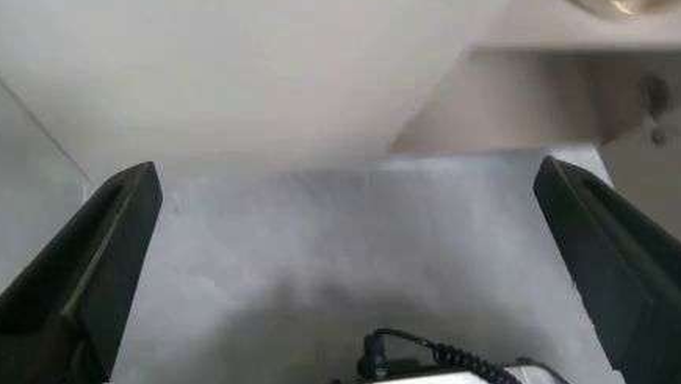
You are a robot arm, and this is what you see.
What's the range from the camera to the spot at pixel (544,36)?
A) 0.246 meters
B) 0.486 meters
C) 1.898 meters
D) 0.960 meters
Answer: B)
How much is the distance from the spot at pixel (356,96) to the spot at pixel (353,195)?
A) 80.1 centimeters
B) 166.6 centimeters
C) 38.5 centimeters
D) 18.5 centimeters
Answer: C)
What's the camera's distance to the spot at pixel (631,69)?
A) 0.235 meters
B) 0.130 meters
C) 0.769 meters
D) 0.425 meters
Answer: C)
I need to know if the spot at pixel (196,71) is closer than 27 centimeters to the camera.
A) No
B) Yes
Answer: A)
